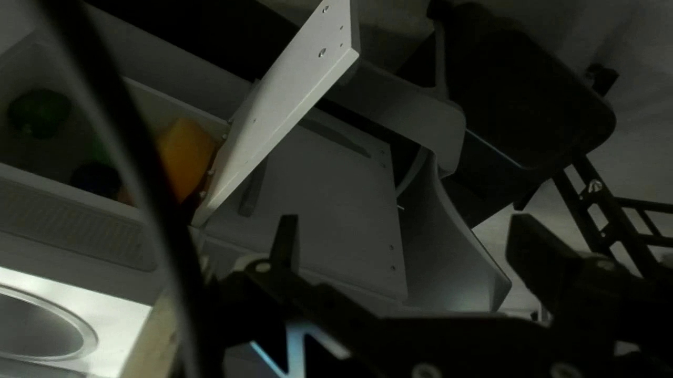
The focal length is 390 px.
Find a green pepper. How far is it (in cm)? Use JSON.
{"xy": [39, 111], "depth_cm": 45.2}
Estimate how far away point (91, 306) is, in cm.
29.7
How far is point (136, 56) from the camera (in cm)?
54.6
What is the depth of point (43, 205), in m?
0.29
